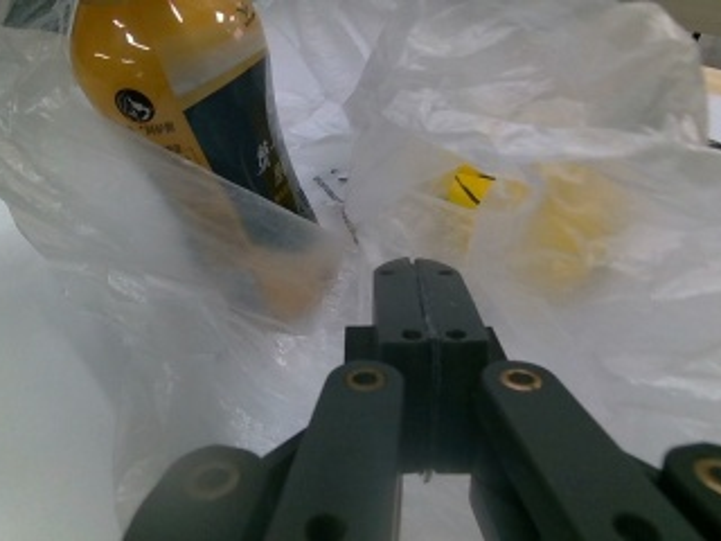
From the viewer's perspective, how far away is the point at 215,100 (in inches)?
5.86

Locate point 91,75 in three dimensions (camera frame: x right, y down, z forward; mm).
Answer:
(-76, -55, 139)

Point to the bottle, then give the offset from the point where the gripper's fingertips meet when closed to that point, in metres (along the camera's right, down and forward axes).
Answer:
[197, 102], offset (-0.059, -0.057, 0.034)

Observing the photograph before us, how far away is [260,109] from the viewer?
16.4cm

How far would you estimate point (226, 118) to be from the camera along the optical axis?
154 millimetres

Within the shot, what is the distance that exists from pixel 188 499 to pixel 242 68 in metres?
0.132

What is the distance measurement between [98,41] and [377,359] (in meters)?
0.121

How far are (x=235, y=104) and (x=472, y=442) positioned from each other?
0.409 feet

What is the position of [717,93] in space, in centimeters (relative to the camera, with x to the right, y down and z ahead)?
(22.5, -11.1, 30.2)

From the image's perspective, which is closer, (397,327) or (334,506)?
(334,506)

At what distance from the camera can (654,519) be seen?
0.046 m

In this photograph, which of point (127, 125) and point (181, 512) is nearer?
point (181, 512)

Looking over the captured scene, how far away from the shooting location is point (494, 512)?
0.065 m

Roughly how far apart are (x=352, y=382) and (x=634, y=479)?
36mm

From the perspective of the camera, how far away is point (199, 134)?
14.9cm

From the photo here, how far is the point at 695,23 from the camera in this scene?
1.185 m

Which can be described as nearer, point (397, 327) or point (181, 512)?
point (181, 512)

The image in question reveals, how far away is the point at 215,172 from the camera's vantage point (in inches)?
6.52

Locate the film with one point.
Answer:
(681,282)
